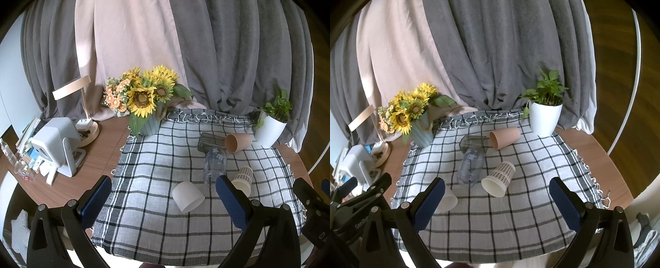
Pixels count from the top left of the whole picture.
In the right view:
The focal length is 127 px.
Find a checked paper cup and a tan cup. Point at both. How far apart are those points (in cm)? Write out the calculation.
Checked paper cup: at (499, 181), depth ≈ 31.2 cm
Tan cup: at (504, 137), depth ≈ 45.8 cm
Difference in the image plane ≈ 11.8 cm
Depth difference = 45.8 - 31.2 = 14.6 cm
Straight-line distance = sqrt(difference in the image plane^2 + depth difference^2) = sqrt(11.8^2 + 14.6^2) = 18.8 cm
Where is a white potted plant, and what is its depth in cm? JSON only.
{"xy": [544, 115], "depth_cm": 45.0}
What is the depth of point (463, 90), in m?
0.60
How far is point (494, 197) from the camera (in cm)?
34.1
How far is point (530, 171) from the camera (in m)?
0.40
